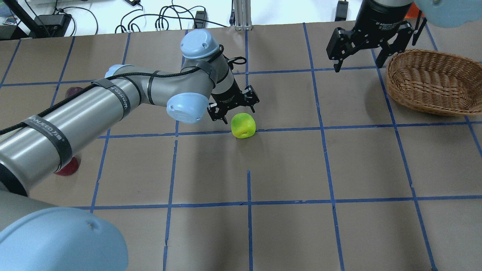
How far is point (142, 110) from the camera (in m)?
0.941
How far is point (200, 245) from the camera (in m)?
0.746
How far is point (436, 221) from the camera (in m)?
0.741
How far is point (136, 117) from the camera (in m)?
0.936
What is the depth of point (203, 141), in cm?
87.4
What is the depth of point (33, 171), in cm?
32.7
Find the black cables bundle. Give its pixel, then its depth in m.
(161, 19), 1.189 m
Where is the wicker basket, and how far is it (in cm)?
(438, 83), 90.1 cm
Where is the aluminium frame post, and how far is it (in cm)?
(242, 8), 96.7 cm
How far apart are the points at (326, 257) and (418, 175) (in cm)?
37.7
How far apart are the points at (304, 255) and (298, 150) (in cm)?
30.8
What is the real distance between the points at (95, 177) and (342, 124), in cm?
82.4
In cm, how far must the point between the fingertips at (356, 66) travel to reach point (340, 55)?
7.3
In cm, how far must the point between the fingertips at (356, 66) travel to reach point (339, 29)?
11.9
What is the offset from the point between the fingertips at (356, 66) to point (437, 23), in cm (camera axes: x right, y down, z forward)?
-3.3, 2.5, -28.3
